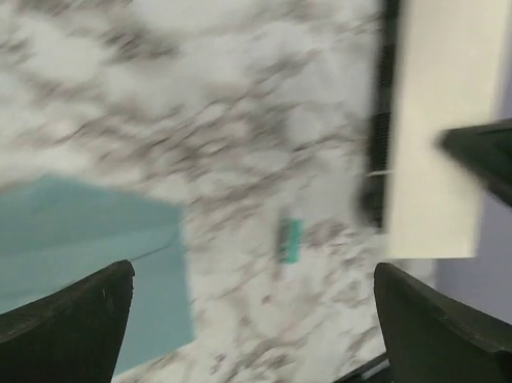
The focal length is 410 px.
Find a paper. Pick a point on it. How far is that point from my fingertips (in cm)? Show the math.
Where the fingertips would meet: at (253, 271), depth ≈ 14.9 cm
Paper: at (460, 11), depth ≈ 23.9 cm
Forward = object depth − fingertip depth = 23.9 − 14.9 = 9.0 cm
Right of the fingertips ≈ 11.9 cm
Down from the fingertips ≈ -14.2 cm
Straight-line distance = √(forward² + right² + down²) = √(9.0² + 11.9² + (-14.2)²) = 20.6 cm
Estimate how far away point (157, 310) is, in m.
0.351
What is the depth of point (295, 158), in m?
0.471
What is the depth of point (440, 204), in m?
0.265
